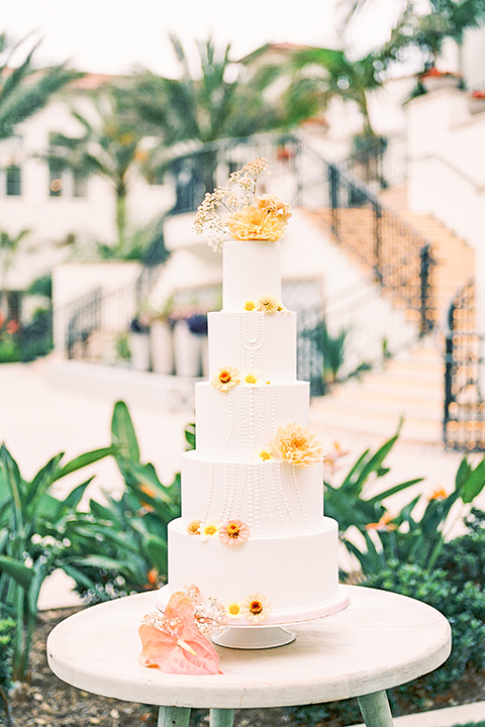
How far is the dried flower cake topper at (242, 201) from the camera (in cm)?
296.1
